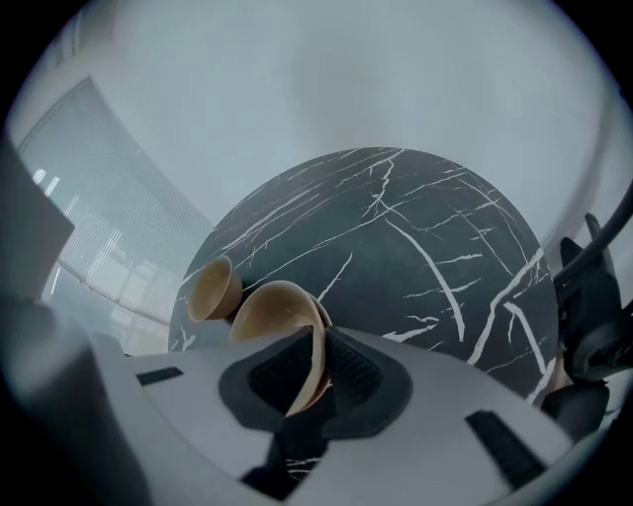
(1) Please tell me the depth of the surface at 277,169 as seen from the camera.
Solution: roughly 65.0 cm
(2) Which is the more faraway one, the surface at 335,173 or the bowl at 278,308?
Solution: the surface at 335,173
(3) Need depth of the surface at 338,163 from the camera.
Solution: roughly 39.3 cm
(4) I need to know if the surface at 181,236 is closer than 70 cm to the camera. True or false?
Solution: false
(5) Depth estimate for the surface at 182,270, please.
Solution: roughly 111.7 cm
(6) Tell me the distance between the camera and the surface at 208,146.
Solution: roughly 64.6 cm
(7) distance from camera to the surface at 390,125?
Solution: roughly 36.6 cm
